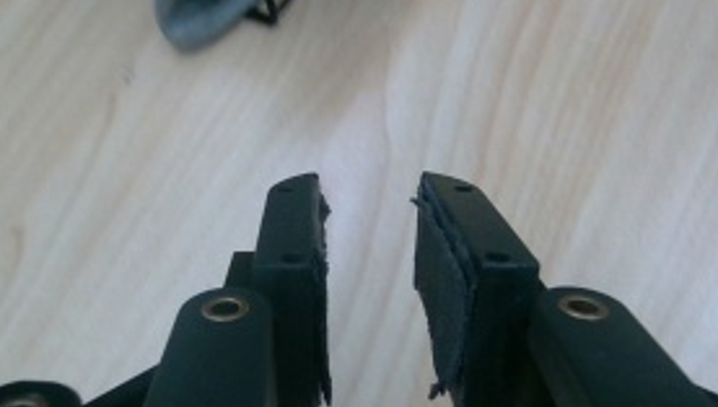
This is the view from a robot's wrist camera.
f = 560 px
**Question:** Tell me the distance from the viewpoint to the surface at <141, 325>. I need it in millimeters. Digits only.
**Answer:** 183

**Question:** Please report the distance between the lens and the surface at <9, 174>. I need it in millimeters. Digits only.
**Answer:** 218

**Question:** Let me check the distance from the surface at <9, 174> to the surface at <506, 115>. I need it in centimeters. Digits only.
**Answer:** 19.3

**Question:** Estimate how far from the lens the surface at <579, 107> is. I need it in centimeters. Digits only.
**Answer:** 19.6

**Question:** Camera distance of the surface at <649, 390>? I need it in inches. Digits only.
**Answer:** 2.4

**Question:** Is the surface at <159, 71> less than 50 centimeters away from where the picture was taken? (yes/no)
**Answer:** Yes.

